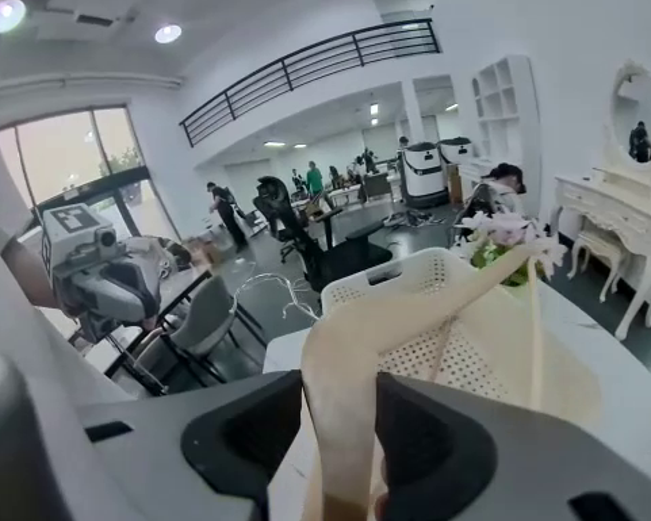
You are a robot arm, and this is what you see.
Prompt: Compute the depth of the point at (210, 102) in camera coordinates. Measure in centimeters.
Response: Approx. 386.6 cm.

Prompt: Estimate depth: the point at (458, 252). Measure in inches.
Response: Approx. 13.7 in.

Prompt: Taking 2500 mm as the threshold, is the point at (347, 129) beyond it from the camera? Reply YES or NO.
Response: YES.

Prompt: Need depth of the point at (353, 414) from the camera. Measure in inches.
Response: Approx. 3.5 in.

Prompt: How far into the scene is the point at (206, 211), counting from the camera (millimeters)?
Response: Approx. 4882 mm.

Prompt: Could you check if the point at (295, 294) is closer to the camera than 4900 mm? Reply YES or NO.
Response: YES.

